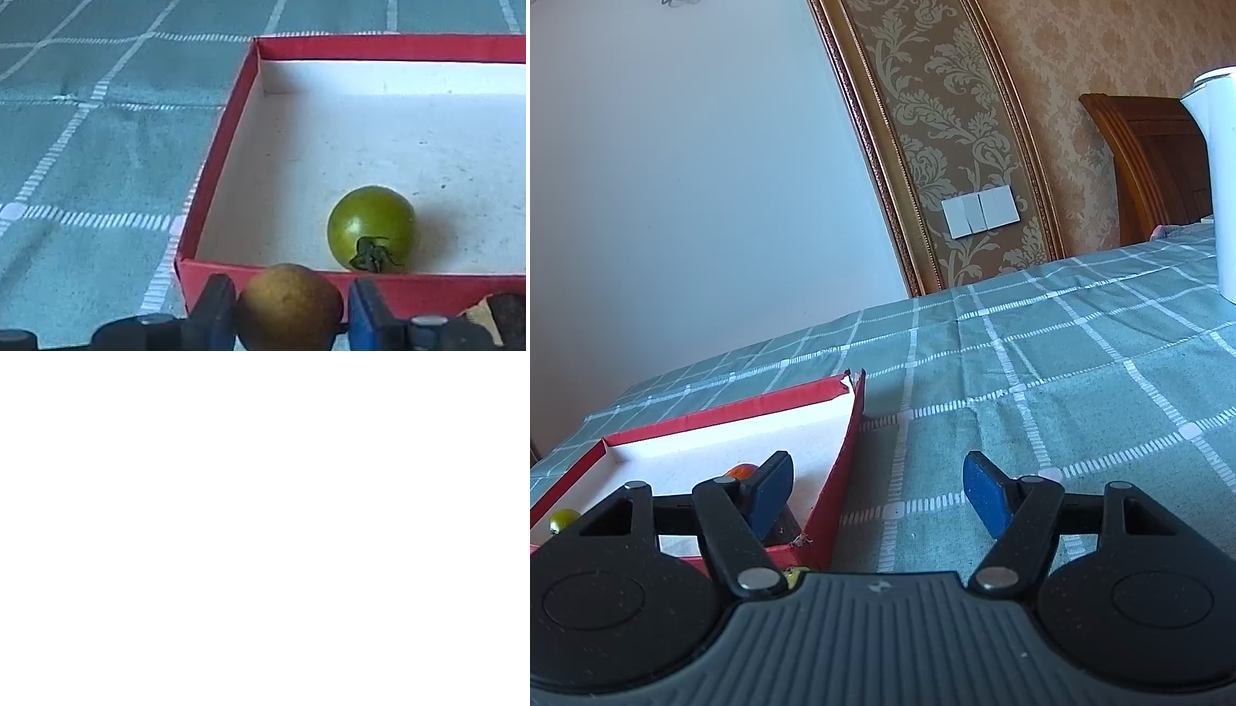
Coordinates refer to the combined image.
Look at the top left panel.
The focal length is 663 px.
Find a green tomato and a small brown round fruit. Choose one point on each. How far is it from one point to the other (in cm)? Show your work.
Green tomato: pixel (371, 230), depth ≈ 23.6 cm
Small brown round fruit: pixel (288, 318), depth ≈ 13.3 cm
Gap across the image ≈ 2.9 cm
Depth gap = 23.6 - 13.3 = 10.3 cm
Distance = √(gap across the image² + depth gap²) = √(2.9² + 10.3²) = 10.7 cm
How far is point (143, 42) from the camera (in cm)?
47.6
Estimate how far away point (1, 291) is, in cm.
25.7
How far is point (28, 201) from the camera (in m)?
0.31
